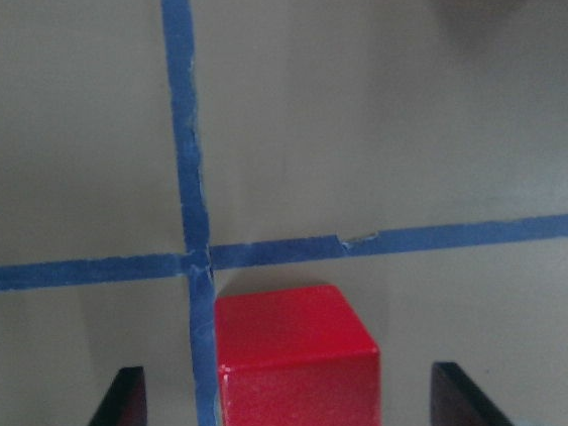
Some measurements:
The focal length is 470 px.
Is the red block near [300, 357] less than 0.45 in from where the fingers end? No
